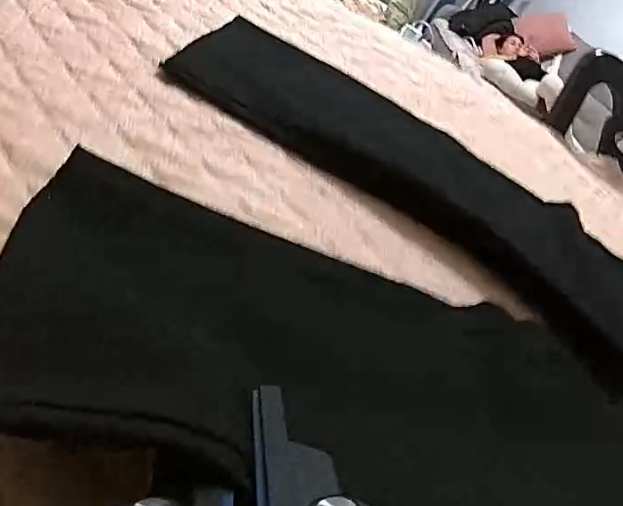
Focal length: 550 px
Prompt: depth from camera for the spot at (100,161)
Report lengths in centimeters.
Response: 22 cm.

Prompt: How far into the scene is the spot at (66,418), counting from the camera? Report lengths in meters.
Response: 0.10 m.

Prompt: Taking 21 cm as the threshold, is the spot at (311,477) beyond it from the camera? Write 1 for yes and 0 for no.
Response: 0

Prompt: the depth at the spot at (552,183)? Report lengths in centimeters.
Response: 59 cm.

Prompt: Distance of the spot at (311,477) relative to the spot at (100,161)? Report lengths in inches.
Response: 7 in.

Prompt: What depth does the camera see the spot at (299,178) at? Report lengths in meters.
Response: 0.29 m.

